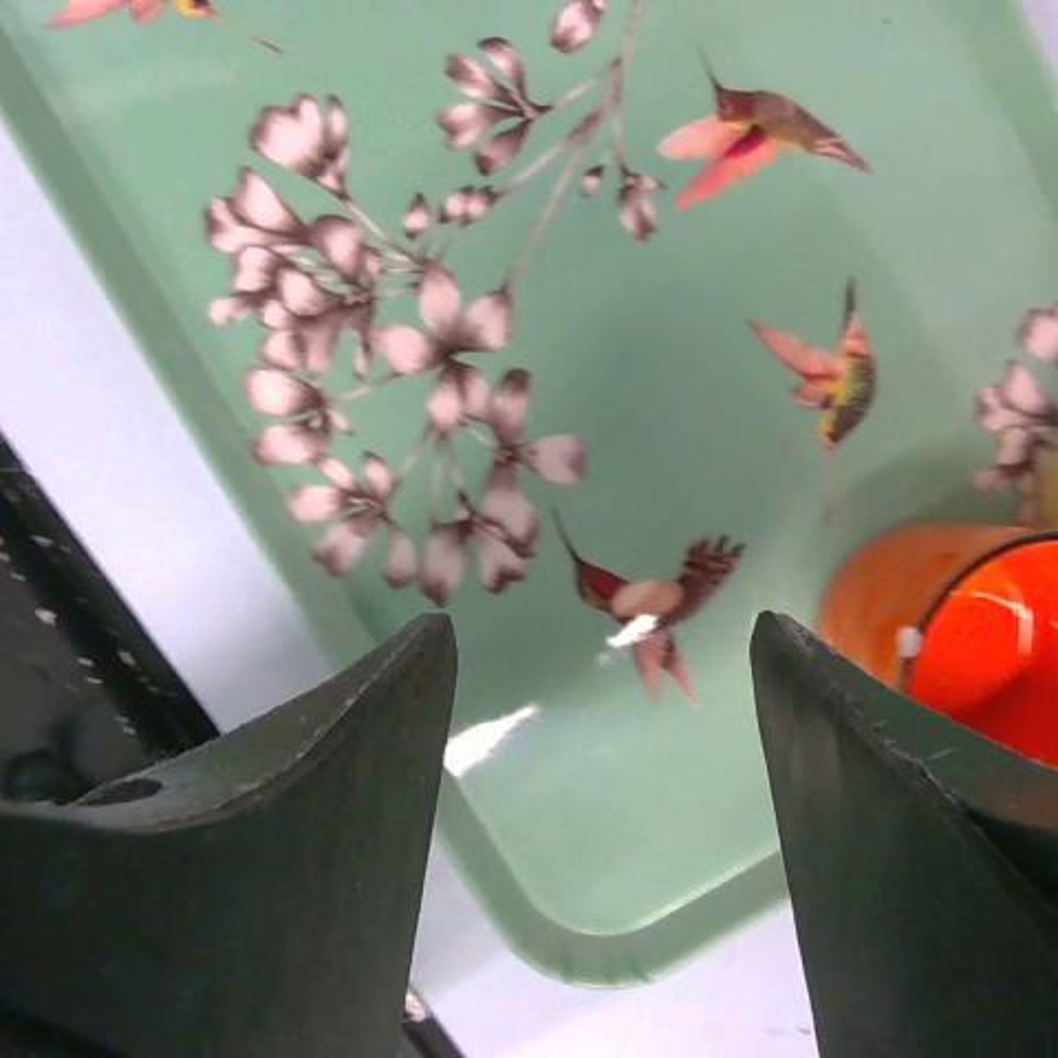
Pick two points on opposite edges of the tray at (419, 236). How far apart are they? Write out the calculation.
True size ~ 31.3 cm
Edges: (248, 520), (1033, 42)
Apparent size = sqrt((1033 - 248)**2 + (520 - 42)**2) = 919 px
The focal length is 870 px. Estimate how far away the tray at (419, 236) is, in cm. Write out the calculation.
Distance = focal length * true size / apparent size = 870 * 31.3 / 919 = 29.6 cm
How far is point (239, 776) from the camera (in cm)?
7.9
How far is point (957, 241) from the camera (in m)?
0.301
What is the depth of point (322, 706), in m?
0.101
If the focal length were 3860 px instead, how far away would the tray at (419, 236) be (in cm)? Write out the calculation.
Distance = focal length * true size / apparent size = 3860 * 31.3 / 919 = 131.5 cm
